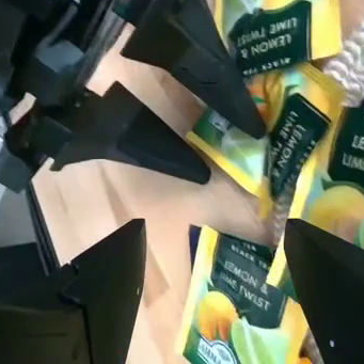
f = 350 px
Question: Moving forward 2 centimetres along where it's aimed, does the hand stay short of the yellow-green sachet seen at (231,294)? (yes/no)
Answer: Yes.

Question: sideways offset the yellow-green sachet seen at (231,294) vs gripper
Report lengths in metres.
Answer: 0.010 to the right

